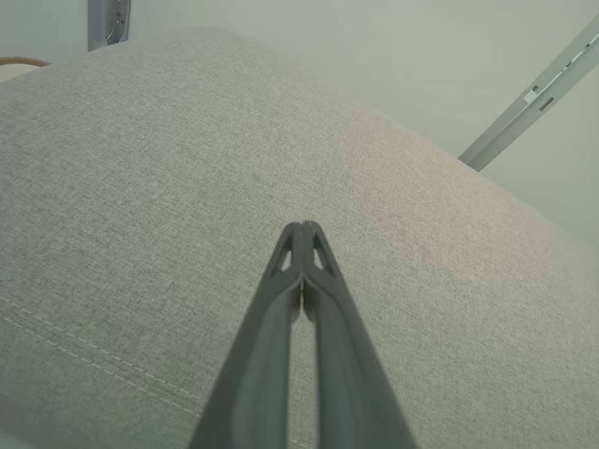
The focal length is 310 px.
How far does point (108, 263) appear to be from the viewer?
17.1 cm

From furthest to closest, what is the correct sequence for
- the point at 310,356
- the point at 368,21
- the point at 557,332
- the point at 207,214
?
the point at 368,21 > the point at 557,332 > the point at 207,214 > the point at 310,356

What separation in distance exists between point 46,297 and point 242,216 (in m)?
0.122

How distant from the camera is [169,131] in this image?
0.788 feet

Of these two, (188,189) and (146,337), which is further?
(188,189)

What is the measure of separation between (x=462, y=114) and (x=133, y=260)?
0.802 m

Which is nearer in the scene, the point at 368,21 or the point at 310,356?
the point at 310,356

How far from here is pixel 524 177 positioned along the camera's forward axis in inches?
31.17

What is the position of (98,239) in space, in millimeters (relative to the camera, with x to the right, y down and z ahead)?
(-117, 9, 174)

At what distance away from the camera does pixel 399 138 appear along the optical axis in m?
0.422

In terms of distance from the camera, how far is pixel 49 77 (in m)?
0.239

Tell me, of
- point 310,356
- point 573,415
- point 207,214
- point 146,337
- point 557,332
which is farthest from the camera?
point 557,332

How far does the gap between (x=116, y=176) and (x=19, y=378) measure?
124 millimetres

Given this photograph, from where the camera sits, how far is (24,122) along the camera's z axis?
0.197m

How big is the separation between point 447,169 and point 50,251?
1.448 ft

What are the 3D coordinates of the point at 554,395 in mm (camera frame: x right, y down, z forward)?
(208, 140, 246)

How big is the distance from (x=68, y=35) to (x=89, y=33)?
68 mm

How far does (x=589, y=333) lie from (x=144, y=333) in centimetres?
41.8

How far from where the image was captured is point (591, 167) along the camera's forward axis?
726 millimetres

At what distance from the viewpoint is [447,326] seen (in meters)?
0.240

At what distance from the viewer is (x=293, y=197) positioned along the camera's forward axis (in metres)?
0.250

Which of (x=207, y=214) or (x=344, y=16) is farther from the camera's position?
(x=344, y=16)

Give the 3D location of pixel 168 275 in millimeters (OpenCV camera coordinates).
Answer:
(-78, 31, 180)
